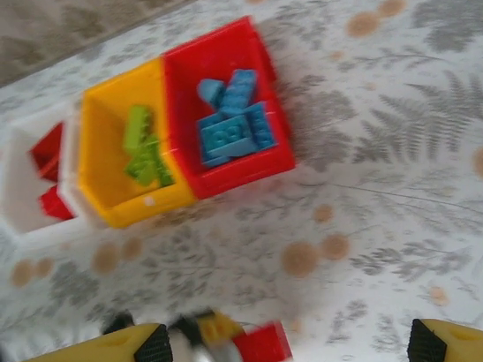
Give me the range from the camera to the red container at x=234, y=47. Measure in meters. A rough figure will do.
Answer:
Somewhere near 0.41 meters.
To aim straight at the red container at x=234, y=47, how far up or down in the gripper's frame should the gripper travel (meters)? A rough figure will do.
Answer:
Just 0.07 meters up.
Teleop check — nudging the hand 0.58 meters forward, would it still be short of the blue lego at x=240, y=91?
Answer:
no
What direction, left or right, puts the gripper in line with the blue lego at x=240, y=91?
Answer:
That's left.
